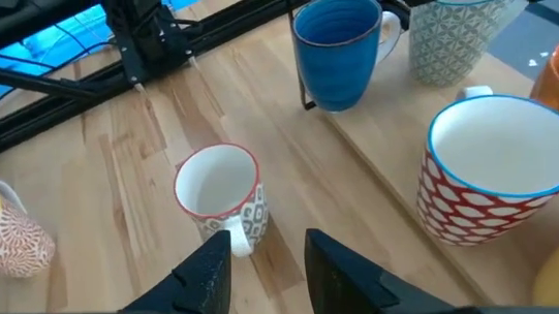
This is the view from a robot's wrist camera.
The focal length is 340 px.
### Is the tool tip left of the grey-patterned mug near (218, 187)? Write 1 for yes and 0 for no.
0

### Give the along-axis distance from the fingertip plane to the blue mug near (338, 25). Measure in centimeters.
31.4

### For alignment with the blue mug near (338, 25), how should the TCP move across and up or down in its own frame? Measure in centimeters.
right 10.1 / up 9.3

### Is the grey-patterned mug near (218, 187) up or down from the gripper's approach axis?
down

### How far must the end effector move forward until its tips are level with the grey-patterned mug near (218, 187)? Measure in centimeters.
24.5

